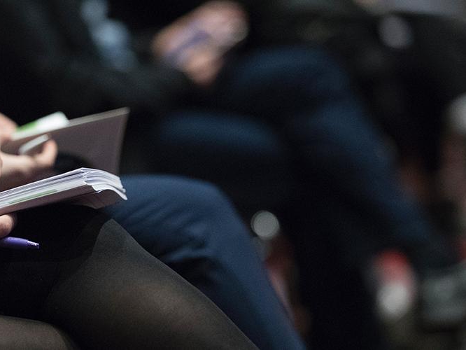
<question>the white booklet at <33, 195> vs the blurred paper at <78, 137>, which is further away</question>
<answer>The blurred paper.</answer>
